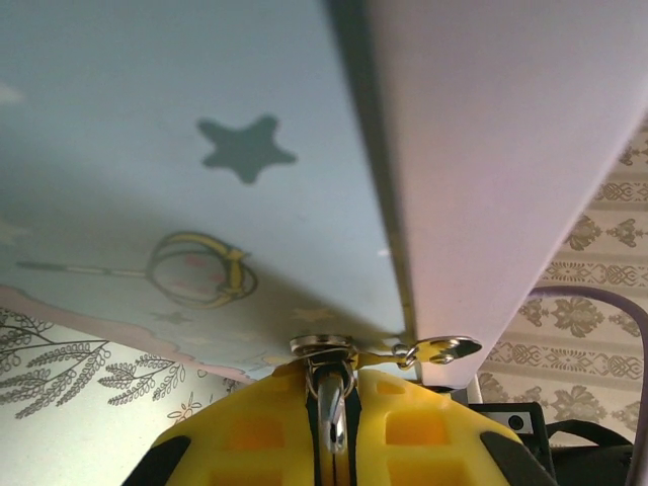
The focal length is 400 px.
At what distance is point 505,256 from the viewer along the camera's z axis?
0.05m

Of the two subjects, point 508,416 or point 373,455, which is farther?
point 508,416

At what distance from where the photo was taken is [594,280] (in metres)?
0.63

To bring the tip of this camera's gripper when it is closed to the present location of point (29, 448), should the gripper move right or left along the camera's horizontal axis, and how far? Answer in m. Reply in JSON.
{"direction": "left", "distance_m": 0.069}

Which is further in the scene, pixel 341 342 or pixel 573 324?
pixel 573 324

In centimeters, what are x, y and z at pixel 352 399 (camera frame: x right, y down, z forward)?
(0.5, 2.9, 7.3)

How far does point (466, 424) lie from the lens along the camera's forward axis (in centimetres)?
6.5

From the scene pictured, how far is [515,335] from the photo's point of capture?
2.102 ft

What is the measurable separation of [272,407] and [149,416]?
0.245ft

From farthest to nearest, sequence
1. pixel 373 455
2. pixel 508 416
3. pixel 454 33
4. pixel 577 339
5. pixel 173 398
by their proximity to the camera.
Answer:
pixel 577 339
pixel 508 416
pixel 173 398
pixel 373 455
pixel 454 33

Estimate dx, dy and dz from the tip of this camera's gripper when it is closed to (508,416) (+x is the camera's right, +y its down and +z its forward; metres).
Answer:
(0.077, 0.041, 0.077)

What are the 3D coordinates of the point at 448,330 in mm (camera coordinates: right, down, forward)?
(23, 17, 75)

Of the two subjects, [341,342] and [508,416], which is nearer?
[341,342]

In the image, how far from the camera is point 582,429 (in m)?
0.23

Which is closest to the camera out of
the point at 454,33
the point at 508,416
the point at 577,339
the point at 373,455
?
the point at 454,33

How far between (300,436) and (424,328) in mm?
29

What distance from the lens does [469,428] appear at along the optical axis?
64 millimetres

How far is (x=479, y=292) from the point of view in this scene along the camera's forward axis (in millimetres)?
62

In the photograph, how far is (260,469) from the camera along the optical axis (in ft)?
0.19

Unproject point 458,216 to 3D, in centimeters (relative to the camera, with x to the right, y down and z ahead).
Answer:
(1.5, -0.3, 4.7)

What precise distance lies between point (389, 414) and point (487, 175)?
4.8 cm

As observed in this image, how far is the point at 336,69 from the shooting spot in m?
0.03

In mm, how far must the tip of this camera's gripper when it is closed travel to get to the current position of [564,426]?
205

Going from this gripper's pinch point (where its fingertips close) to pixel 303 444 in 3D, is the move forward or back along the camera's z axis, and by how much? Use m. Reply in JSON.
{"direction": "back", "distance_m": 0.033}

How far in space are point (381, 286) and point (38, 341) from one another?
81mm

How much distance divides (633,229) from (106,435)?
76.8 cm

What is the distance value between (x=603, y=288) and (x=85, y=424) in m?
0.72
